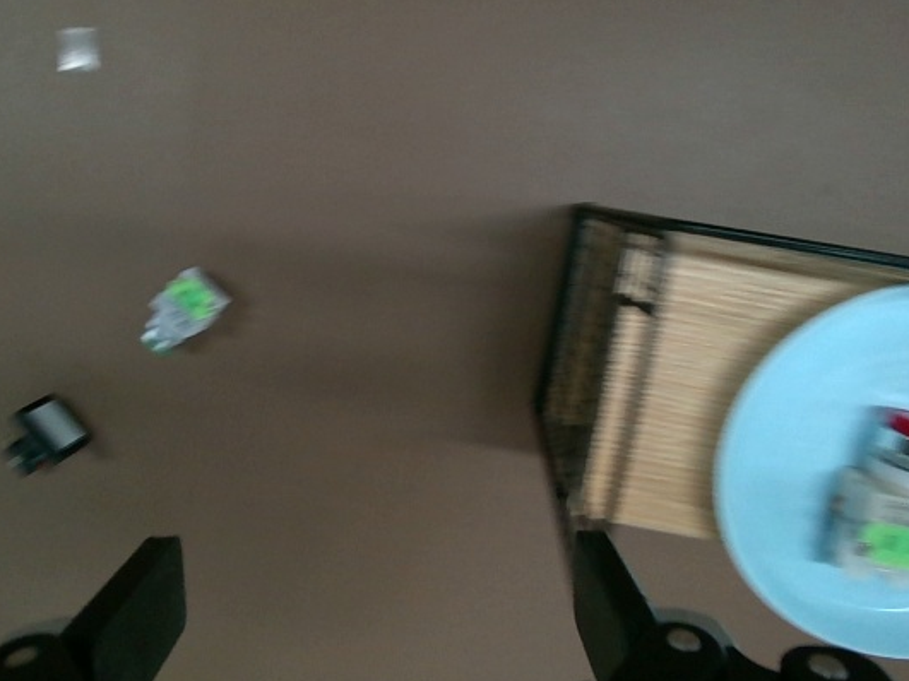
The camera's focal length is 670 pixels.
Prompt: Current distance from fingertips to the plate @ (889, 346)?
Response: About 27.1 centimeters.

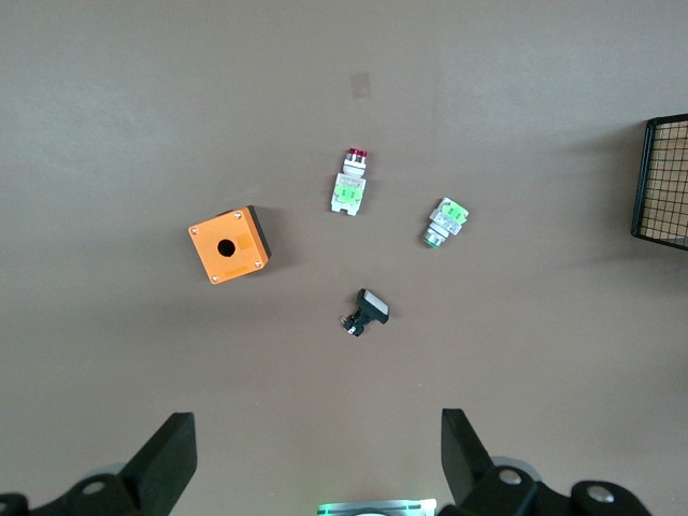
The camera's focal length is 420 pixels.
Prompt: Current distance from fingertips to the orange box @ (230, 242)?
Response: About 39.4 centimeters.

